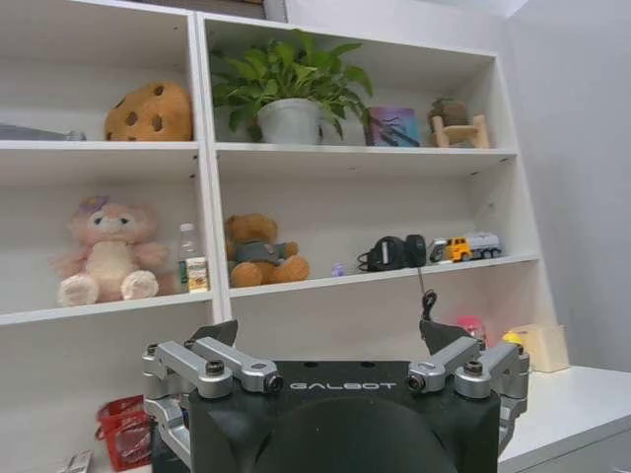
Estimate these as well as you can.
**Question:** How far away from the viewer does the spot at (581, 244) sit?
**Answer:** 151.3 cm.

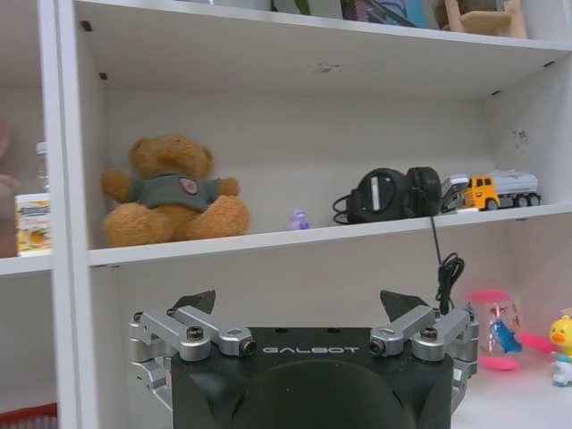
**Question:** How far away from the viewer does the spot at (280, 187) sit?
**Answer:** 75.9 cm.

